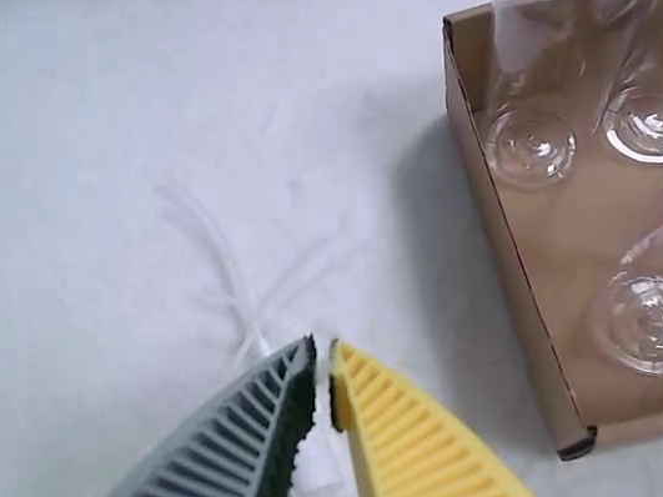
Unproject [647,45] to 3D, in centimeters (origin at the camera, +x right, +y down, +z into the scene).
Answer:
(12.5, -8.0, 22.0)

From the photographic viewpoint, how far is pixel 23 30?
1.143 ft

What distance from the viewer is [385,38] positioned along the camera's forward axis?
29.2 centimetres

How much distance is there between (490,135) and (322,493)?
15.8 cm

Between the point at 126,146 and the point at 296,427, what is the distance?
8.63 inches

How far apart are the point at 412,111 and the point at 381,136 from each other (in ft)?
0.064

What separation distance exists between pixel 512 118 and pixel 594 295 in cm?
8.3

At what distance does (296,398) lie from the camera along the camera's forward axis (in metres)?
0.119

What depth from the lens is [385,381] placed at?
4.83 inches

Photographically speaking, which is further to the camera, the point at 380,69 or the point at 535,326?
the point at 380,69

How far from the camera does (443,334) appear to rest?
8.48 inches

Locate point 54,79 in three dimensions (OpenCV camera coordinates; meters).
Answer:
(-0.153, -0.093, 0.324)

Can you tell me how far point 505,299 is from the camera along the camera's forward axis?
0.217 metres

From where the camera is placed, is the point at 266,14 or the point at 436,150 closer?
the point at 436,150

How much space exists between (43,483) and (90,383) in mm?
40

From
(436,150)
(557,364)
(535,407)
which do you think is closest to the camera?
(557,364)

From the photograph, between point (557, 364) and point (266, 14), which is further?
point (266, 14)

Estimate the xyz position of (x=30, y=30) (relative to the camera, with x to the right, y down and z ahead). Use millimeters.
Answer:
(-177, -128, 347)

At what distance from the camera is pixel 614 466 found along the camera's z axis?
18.3cm

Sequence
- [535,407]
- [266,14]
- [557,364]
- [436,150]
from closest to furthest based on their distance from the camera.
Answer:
[557,364] < [535,407] < [436,150] < [266,14]

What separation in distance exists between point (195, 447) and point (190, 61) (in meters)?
0.257

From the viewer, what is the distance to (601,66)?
0.225 metres

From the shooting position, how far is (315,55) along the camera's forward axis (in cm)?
29.6
